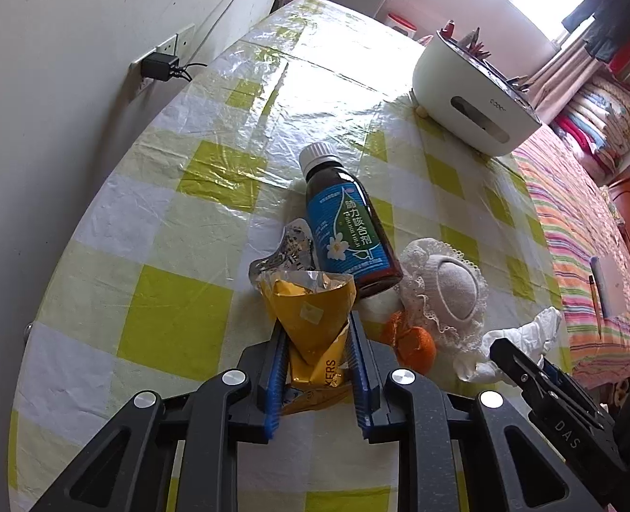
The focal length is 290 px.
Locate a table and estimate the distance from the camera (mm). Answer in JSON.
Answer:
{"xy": [200, 168], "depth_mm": 193}

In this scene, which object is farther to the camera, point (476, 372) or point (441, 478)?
point (476, 372)

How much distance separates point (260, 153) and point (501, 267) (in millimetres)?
278

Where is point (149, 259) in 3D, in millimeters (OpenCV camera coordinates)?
(-96, 2, 152)

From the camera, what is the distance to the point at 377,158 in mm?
277

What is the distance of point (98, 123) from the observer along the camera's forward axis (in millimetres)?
356

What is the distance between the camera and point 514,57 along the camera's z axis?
1.733 m

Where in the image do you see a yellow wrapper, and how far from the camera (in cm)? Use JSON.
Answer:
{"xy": [312, 320], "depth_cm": 9.5}

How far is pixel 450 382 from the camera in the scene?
19.0cm

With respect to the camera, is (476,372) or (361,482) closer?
(361,482)

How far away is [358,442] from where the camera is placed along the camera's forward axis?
148mm

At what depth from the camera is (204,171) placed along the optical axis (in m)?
0.194

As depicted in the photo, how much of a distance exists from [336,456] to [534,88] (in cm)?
312.4

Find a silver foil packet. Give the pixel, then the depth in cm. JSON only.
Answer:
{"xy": [286, 249], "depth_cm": 17.4}

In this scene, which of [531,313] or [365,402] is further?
[531,313]

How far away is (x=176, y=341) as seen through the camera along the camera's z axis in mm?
139

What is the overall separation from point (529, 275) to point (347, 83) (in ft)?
1.143

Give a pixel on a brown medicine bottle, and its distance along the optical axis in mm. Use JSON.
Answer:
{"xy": [345, 225], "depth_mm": 169}

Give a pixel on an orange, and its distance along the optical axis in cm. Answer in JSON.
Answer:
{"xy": [412, 344], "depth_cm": 15.2}

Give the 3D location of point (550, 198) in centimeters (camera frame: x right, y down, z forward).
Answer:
(52.8, -12.8, 49.0)

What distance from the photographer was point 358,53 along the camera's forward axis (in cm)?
41.8

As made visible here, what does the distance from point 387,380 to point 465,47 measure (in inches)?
19.76
